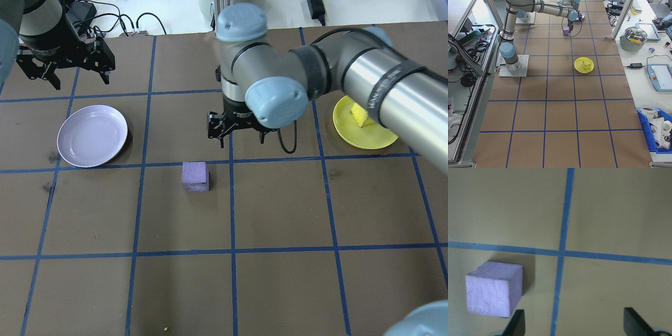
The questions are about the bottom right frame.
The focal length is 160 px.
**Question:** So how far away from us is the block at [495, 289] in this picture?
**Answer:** Maybe 204 mm.

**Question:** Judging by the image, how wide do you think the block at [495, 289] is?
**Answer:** The block at [495, 289]: about 85 mm.

